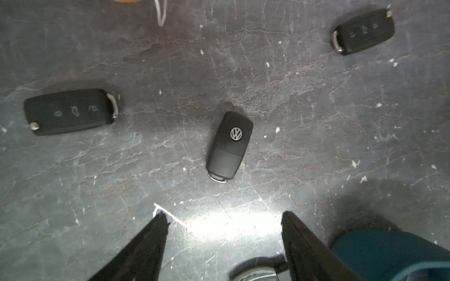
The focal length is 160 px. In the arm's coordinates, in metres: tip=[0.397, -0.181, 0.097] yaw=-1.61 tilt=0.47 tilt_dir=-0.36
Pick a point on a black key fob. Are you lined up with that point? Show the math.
Black key fob: pixel (233, 134)
Spot straight below the gripper: (213, 181)
Gap right in the picture ≈ 0.019 m
Gap up in the picture ≈ 0.050 m
Picture right, in the arm's axes = (cos(yaw), sin(yaw)) = (cos(-1.61), sin(-1.61)) = (-0.039, -0.999)
Picture up, in the arm's axes = (-sin(yaw), cos(yaw)) = (0.999, -0.039)
Move = gap right × picture right + gap up × picture up = 0.019 × (-0.039, -0.999) + 0.050 × (0.999, -0.039) = (0.049, -0.021) m
Target = tip + move = (0.397, -0.181) + (0.049, -0.021) = (0.446, -0.202) m
Length of the move = √(0.049² + (-0.021)²) = 0.053 m
Lined up (within 0.02 m)? 0.053 ≥ 0.02, so no
